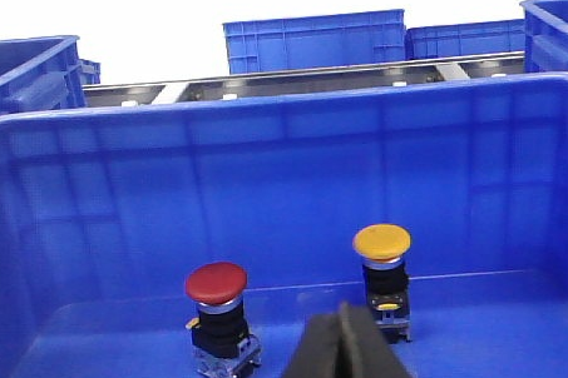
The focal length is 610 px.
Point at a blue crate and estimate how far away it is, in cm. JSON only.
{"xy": [361, 38], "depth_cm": 128.1}
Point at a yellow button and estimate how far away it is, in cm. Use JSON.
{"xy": [378, 242], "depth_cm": 39.4}
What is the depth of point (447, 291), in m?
0.458
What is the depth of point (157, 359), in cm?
41.8
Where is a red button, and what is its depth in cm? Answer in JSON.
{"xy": [213, 284], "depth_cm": 36.9}
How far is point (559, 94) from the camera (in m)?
0.418
